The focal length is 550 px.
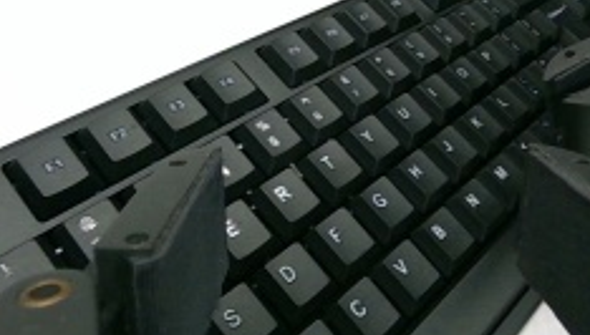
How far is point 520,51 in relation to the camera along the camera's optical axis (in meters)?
0.225

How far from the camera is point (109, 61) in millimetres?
194

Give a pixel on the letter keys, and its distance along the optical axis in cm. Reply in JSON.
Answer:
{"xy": [379, 200], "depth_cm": 16.6}

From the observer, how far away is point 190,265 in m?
0.084

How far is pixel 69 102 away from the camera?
0.181 meters

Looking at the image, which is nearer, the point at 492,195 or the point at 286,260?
the point at 286,260

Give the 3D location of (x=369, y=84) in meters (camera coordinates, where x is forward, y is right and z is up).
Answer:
(0.189, 0.026, 0.029)

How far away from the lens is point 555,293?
9.0 cm

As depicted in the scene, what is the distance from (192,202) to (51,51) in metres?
0.131

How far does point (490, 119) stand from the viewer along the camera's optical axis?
198 millimetres

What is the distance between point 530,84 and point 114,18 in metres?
0.164

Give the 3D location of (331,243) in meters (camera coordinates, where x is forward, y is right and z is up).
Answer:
(0.154, 0.010, -0.021)

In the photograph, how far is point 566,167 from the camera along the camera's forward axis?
8.8cm

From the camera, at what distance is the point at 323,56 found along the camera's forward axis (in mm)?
194

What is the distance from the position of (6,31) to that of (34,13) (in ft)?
0.040

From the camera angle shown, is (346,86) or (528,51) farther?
(528,51)

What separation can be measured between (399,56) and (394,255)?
83mm

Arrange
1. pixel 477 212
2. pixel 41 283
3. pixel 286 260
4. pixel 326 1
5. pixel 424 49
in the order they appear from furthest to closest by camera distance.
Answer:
pixel 326 1 → pixel 424 49 → pixel 477 212 → pixel 286 260 → pixel 41 283
